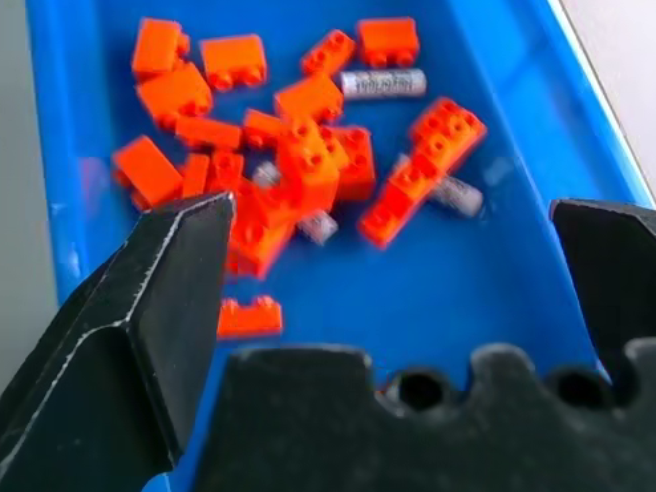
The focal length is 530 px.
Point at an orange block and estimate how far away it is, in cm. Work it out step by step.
Location: (234, 60)
Opposite edges: (204, 67), (265, 57)
Size in the image = sqrt((265 - 204)^2 + (67 - 57)^2) = 62 px
True size: about 3.0 cm
Distance from the camera = focal length * true size / size in the image = 530 * 3.0 / 62 = 25.6 cm
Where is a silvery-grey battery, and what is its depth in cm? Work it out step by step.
Location: (396, 83)
Opposite edges: (342, 86), (425, 82)
Size in the image = sqrt((425 - 342)^2 + (86 - 82)^2) = 83 px
True size: about 4.4 cm
Distance from the camera = focal length * true size / size in the image = 530 * 4.4 / 83 = 28.1 cm
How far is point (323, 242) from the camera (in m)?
0.240
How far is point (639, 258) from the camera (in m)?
0.073
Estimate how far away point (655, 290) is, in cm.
7.0
